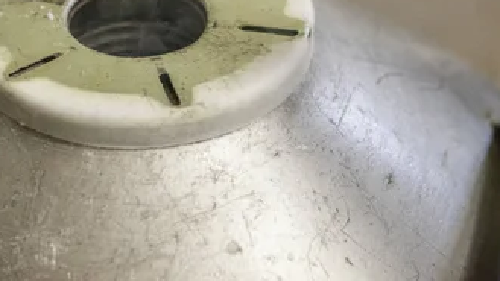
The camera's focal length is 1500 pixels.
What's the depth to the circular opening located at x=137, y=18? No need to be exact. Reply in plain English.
Seen from the camera, the circular opening located at x=137, y=18 lies at a depth of 0.57m.
